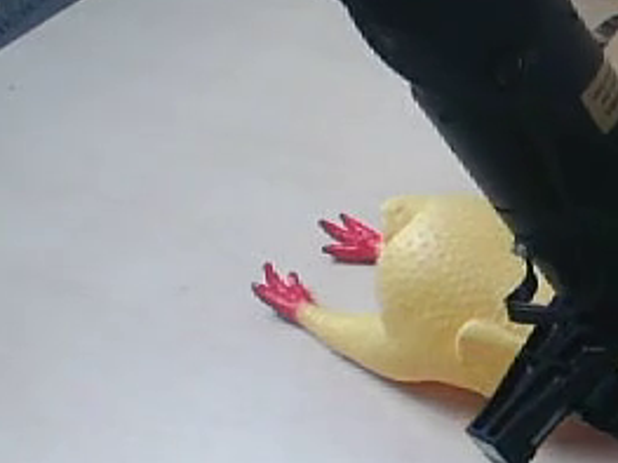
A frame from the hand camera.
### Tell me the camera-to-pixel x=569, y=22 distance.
12.5 inches

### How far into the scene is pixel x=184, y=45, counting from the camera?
37.2 inches

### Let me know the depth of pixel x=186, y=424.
22.6 inches

